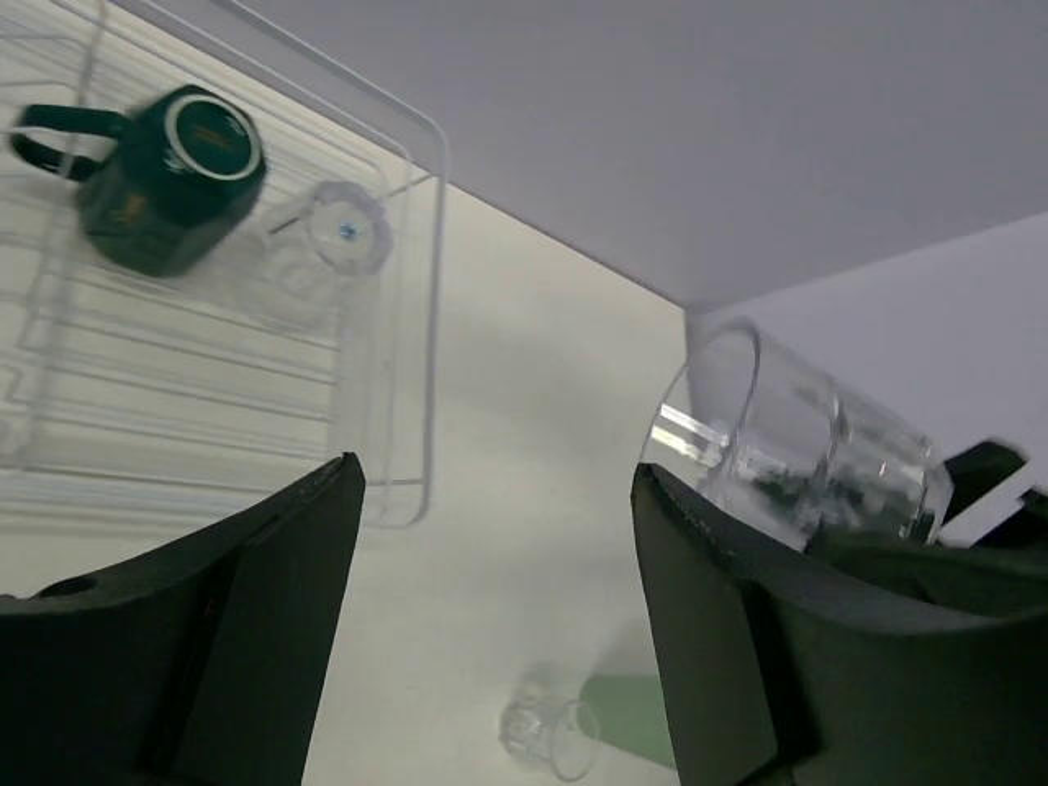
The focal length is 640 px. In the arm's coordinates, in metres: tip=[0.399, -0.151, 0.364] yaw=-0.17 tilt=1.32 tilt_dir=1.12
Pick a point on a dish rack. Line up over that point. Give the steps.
Dish rack: at (161, 400)
Going straight down, the gripper lands at: (89, 549)
Error right in the image ≈ 0.023 m
Error up in the image ≈ 0.098 m
Image right, in the arm's axes = (cos(yaw), sin(yaw)) = (cos(-0.17), sin(-0.17)) = (0.986, -0.169)
Image up, in the arm's axes = (-sin(yaw), cos(yaw)) = (0.169, 0.986)
Move = error right × image right + error up × image up = 0.023 × (0.986, -0.169) + 0.098 × (0.169, 0.986) = (0.039, 0.093) m
Target = tip + move = (0.399, -0.151) + (0.039, 0.093) = (0.438, -0.058) m
Length of the move = √(0.039² + 0.093²) = 0.101 m
Lined up before moving (within 0.02 m)? 0.101 ≥ 0.02, so no
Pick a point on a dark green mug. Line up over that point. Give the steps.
Dark green mug: at (180, 179)
Going straight down, the gripper lands at: (89, 549)
Error right in the image ≈ -0.026 m (measured in the arm's xy plane; from this camera angle, the point appears right of the landing spot)
Error up in the image ≈ 0.178 m
Image right, in the arm's axes = (cos(yaw), sin(yaw)) = (cos(-0.17), sin(-0.17)) = (0.986, -0.169)
Image up, in the arm's axes = (-sin(yaw), cos(yaw)) = (0.169, 0.986)
Move = error right × image right + error up × image up = -0.026 × (0.986, -0.169) + 0.178 × (0.169, 0.986) = (0.004, 0.180) m
Target = tip + move = (0.399, -0.151) + (0.004, 0.180) = (0.403, 0.029) m
Length of the move = √(0.004² + 0.180²) = 0.180 m
Lined up before moving (within 0.02 m)? 0.180 ≥ 0.02, so no
